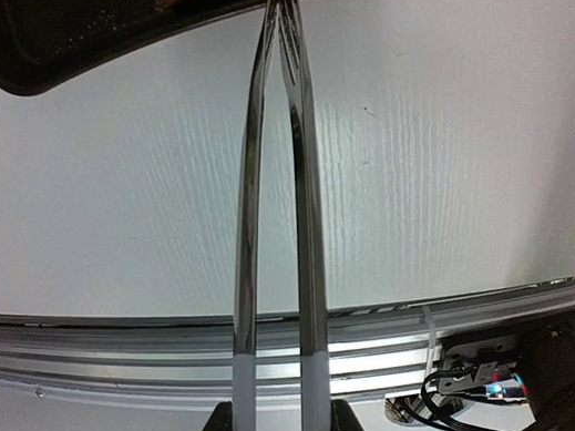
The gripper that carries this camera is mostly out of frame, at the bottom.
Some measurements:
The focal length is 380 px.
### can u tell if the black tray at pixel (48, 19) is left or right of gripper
left

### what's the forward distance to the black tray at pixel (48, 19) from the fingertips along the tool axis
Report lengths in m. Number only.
0.148

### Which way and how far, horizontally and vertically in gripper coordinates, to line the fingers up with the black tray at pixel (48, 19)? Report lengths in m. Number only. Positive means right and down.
(-0.137, -0.121)

